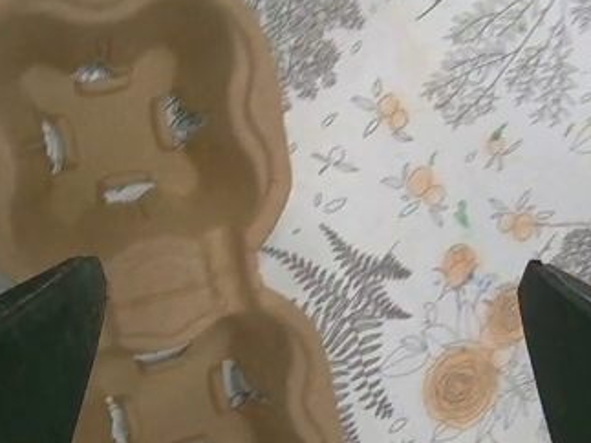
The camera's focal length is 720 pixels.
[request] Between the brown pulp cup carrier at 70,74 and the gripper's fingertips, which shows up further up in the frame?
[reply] the brown pulp cup carrier at 70,74
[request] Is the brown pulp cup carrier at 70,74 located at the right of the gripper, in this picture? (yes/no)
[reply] no
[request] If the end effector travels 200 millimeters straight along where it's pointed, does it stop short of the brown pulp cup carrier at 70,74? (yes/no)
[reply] no
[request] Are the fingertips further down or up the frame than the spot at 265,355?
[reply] up
